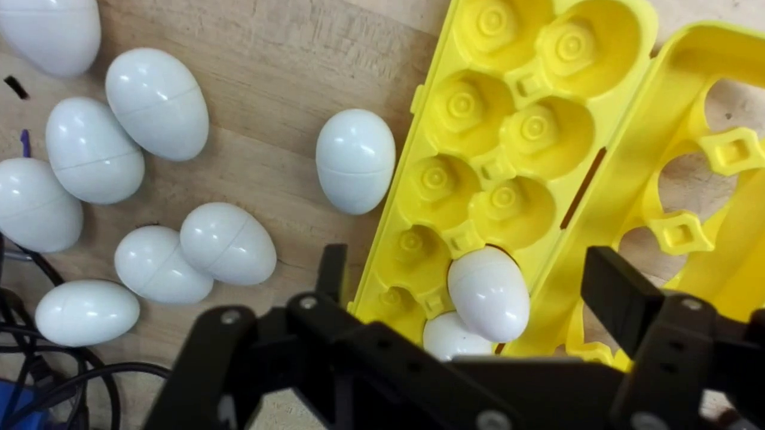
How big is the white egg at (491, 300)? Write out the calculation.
True size ≈ 5.5 cm
Edge pixels: (473, 251), (507, 341)
Size in the image = sqrt((507 - 473)^2 + (341 - 251)^2) = 96 px
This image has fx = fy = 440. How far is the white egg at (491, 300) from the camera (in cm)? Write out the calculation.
Distance from the camera = focal length * true size / size in the image = 440 * 5.5 / 96 = 25.2 cm
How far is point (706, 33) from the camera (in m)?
0.21
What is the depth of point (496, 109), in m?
0.25
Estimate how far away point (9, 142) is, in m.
0.28
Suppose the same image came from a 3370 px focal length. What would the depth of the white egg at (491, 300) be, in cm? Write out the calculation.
Distance from the camera = focal length * true size / size in the image = 3370 * 5.5 / 96 = 193.1 cm
